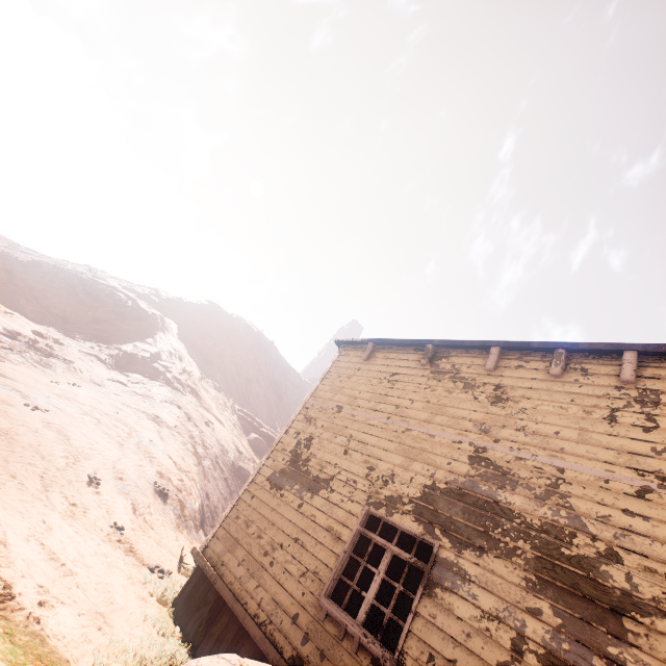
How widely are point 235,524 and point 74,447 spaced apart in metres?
6.59

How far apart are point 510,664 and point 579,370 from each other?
4.13 metres

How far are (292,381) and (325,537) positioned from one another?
63.4 meters

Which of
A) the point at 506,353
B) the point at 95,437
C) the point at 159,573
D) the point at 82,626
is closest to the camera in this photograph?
the point at 82,626

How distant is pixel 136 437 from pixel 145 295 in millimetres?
35313

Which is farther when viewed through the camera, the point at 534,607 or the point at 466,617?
the point at 466,617

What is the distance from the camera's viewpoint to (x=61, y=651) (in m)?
3.91

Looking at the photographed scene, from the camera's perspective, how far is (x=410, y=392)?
7.19 metres

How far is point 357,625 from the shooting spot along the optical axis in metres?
4.58

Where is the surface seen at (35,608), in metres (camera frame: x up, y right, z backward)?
(-3.54, -3.82, -4.28)

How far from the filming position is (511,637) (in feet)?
12.2

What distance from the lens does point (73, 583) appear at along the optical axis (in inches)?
209

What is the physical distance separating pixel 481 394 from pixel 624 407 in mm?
2019

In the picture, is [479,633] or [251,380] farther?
[251,380]

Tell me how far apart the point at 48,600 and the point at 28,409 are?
857cm

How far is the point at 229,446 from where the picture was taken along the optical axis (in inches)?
869

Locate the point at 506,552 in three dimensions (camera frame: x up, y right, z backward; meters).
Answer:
(-2.82, 2.23, -4.29)

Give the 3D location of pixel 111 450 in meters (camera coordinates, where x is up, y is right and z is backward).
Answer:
(-4.12, -7.78, -11.72)

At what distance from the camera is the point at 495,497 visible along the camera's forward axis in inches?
189

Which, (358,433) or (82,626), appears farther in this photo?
(358,433)

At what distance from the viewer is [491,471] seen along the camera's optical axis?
5.12 m

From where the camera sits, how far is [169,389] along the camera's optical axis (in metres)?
23.6

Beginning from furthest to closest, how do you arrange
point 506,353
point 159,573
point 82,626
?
point 159,573, point 506,353, point 82,626
